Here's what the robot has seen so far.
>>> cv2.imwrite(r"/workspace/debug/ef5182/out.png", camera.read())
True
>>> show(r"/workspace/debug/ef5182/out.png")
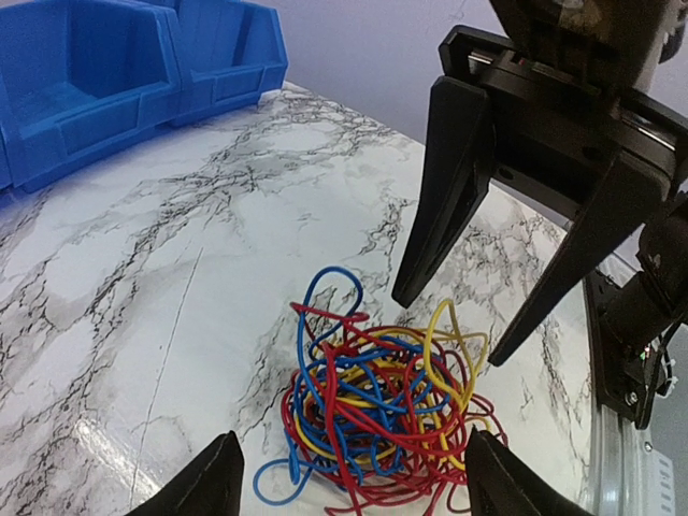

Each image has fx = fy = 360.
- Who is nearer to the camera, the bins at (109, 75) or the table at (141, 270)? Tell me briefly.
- The table, it seems.
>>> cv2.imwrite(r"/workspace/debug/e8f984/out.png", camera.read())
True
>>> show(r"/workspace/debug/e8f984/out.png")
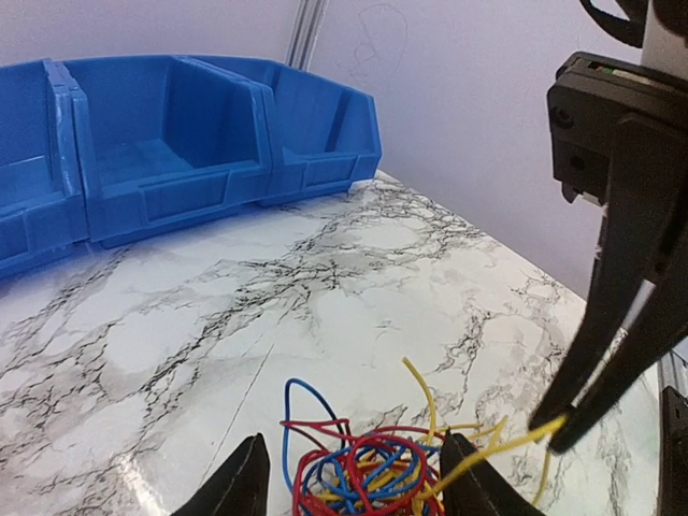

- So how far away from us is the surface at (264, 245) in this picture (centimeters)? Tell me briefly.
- Roughly 29.0 centimeters from the viewpoint.
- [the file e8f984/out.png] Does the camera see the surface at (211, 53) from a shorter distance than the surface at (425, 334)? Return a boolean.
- false
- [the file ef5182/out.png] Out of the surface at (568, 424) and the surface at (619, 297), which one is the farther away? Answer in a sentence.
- The surface at (619, 297) is more distant.
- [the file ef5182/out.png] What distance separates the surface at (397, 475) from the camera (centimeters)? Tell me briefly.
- Around 13.9 centimeters.
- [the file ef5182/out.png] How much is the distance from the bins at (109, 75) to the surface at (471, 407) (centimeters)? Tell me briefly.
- Roughly 41.6 centimeters in a straight line.
